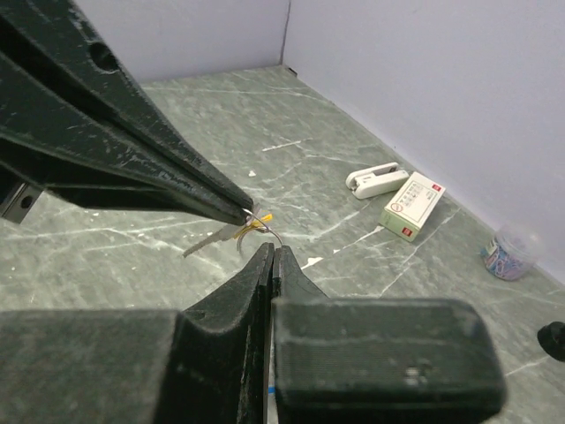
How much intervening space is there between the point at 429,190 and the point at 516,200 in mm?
136

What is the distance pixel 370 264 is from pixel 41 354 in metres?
0.44

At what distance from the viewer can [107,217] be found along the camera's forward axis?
1.426 feet

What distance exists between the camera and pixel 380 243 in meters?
0.48

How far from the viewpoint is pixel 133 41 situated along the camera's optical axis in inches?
25.28

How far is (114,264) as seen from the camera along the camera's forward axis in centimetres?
39.0

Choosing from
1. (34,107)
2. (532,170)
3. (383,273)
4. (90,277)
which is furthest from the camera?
(532,170)

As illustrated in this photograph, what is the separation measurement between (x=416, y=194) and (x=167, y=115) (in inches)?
17.35

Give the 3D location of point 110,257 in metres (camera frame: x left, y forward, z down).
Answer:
(0.205, 0.396, 0.055)

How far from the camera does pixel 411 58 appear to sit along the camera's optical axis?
589mm

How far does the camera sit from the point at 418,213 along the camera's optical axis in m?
0.48

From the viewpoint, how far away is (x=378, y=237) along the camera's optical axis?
0.49 meters

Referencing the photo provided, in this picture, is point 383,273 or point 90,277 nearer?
point 90,277

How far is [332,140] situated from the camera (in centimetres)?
64.3

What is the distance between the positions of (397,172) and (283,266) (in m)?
0.48

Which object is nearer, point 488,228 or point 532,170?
point 532,170

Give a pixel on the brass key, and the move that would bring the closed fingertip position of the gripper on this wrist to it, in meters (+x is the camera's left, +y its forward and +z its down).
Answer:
(257, 223), offset (0.012, 0.016, -0.010)

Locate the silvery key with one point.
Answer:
[206, 242]

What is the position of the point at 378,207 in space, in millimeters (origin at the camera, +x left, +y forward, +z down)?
(-137, 535, -4)
